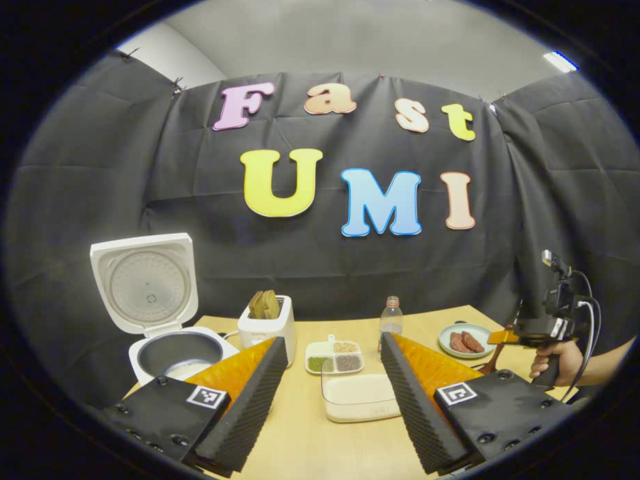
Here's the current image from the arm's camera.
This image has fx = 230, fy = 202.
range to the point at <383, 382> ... 439 mm
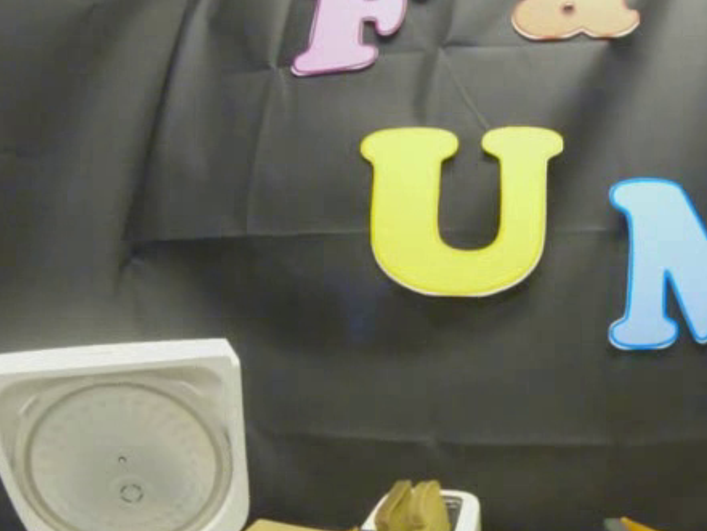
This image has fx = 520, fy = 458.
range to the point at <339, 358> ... 903 mm
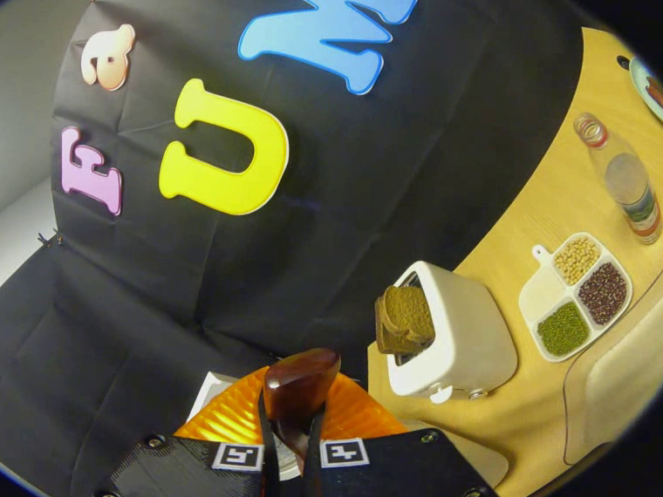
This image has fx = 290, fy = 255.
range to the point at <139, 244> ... 705 mm
